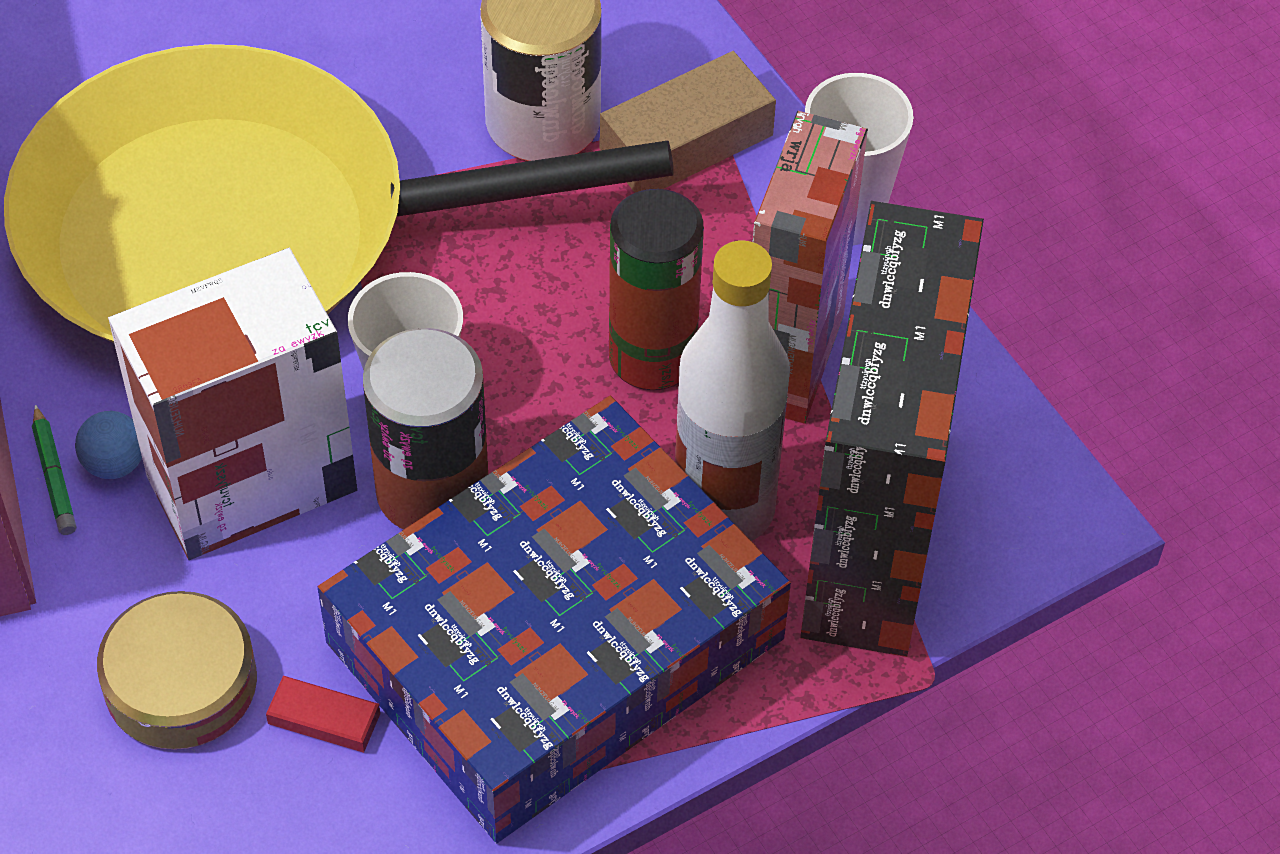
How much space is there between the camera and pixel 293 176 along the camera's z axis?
174.5 centimetres

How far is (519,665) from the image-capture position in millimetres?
1482

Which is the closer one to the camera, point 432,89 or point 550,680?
point 550,680

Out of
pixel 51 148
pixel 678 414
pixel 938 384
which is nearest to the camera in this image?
pixel 938 384

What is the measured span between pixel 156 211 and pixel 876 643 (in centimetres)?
53.3

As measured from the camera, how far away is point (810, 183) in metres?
1.524

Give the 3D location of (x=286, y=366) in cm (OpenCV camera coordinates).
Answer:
(-19.0, -3.3, 149.0)

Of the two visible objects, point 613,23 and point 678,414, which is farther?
point 613,23

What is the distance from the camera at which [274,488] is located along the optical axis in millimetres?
1575

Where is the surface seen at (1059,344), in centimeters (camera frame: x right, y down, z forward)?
(41.7, -8.2, 274.9)

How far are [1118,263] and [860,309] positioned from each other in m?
1.414

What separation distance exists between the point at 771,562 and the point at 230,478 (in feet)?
1.003

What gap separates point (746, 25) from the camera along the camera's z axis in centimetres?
298.0

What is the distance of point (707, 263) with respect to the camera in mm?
1716

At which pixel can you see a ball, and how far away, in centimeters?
[108,445], 159.2 centimeters

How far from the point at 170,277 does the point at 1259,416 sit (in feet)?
4.424

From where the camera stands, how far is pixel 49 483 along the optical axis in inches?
63.35

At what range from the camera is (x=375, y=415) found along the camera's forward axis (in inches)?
59.66
